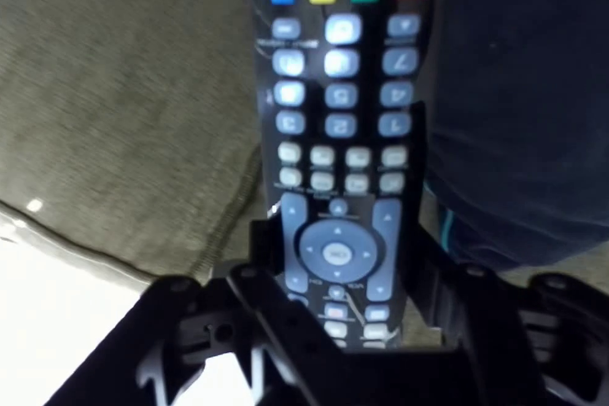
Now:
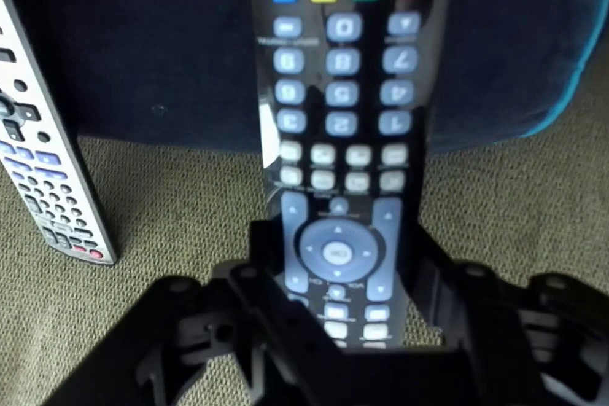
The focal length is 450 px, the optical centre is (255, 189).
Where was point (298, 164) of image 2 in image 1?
moved
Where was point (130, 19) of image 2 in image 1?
out of view
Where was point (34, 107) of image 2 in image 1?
out of view
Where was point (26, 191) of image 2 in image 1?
out of view
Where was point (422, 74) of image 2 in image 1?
moved
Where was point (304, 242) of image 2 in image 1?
moved
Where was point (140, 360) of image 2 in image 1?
on the gripper
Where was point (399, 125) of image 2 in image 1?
moved
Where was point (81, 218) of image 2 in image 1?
out of view
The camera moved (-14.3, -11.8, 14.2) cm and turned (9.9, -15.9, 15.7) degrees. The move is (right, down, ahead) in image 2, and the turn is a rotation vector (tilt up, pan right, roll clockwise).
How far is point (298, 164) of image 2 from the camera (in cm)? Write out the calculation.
In image 1: it moved, so can't triangulate
Depth ≈ 13.7 cm
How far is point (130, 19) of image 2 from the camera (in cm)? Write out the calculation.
In image 1: out of view, so can't triangulate
Depth ≈ 18.2 cm
